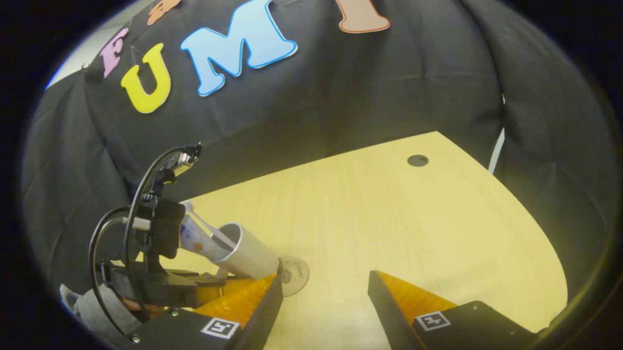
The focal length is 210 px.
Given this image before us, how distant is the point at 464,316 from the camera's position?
52mm

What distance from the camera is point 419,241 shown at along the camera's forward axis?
0.929ft

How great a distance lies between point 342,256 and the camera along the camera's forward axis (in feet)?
1.011

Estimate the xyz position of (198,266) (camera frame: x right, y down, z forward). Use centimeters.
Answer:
(-27.3, 23.4, 38.9)

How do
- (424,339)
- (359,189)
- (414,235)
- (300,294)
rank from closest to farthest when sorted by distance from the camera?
(424,339) → (300,294) → (414,235) → (359,189)

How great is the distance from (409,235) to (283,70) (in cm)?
55.8

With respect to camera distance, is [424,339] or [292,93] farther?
[292,93]

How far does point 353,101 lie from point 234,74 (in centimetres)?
37.2

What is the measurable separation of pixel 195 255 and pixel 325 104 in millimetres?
589

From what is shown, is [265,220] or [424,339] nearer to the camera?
[424,339]

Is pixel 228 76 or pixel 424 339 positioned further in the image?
pixel 228 76

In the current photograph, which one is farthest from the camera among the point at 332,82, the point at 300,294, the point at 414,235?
the point at 332,82

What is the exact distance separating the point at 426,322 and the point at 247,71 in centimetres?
67.8

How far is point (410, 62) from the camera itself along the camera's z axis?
47.2cm

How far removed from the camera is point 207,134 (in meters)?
0.655

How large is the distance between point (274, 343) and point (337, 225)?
0.267m

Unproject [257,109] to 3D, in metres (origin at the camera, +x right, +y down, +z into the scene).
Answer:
(-0.164, -0.233, 0.593)

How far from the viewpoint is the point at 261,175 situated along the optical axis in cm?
73.9

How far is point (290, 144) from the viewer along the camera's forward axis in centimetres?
65.4

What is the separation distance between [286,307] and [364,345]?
0.136 m

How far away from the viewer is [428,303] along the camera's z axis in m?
0.078

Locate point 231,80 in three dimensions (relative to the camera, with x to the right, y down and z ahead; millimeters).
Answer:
(-241, -344, 543)

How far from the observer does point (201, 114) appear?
2.021 feet
